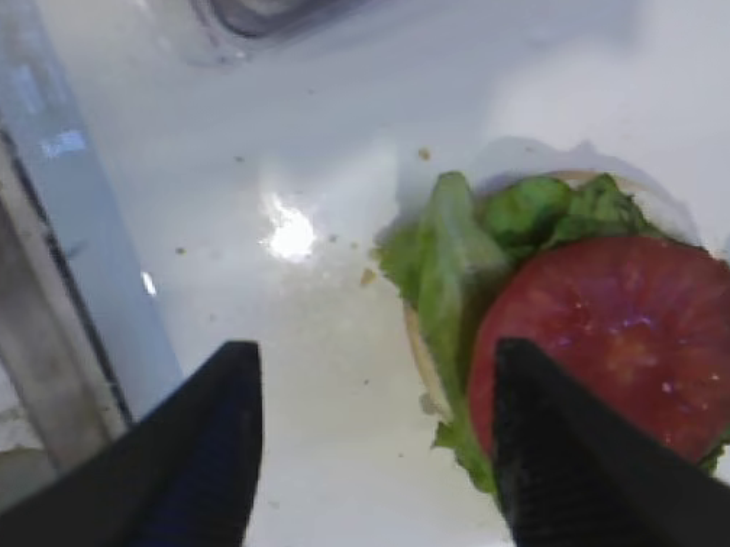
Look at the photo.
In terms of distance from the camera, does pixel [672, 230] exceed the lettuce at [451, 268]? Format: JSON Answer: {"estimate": true}
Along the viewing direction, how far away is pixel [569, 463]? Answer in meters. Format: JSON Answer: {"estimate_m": 0.08}
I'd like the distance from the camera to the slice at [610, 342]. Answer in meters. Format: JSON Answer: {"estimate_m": 0.17}
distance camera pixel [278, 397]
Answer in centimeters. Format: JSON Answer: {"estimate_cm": 21}
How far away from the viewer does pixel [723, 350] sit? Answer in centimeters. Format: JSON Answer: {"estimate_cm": 17}
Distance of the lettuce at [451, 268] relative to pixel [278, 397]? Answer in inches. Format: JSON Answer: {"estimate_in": 3}
